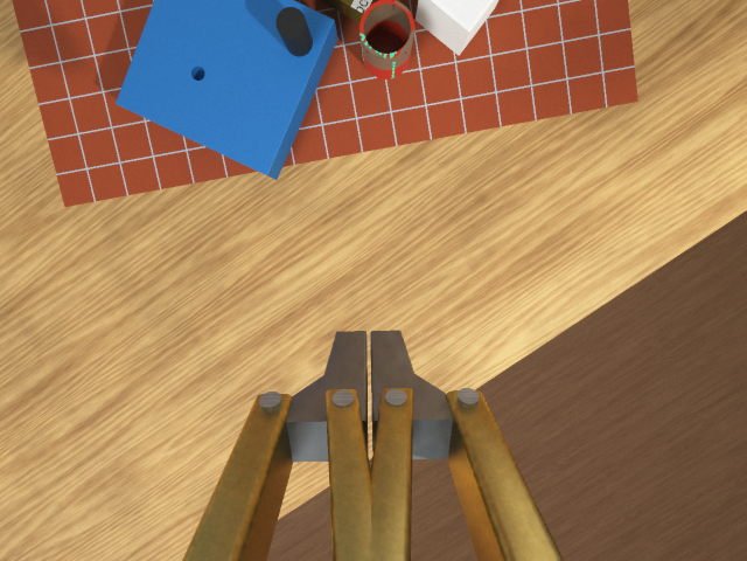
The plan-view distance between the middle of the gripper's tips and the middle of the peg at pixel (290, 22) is 15 centimeters.
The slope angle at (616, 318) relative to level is 0 deg.
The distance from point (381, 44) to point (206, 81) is 11 centimeters.
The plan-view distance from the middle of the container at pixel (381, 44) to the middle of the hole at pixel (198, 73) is 11 centimeters.
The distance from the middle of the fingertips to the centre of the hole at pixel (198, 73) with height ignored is 16 centimeters.
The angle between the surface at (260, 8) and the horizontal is 0 deg.
